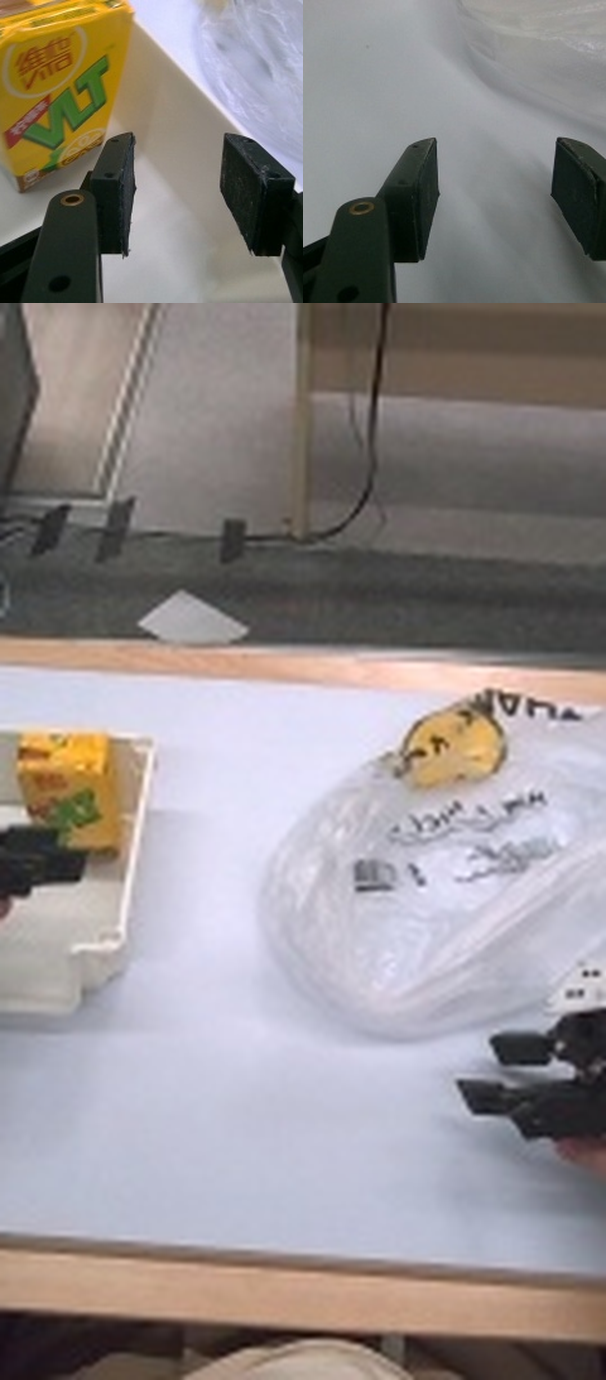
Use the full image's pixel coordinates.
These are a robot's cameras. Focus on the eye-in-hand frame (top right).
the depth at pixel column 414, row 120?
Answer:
0.156m
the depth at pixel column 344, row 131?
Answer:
0.170m
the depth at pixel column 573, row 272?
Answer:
0.100m
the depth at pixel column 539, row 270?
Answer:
0.104m
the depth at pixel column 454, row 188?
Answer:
0.131m
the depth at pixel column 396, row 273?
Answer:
0.124m
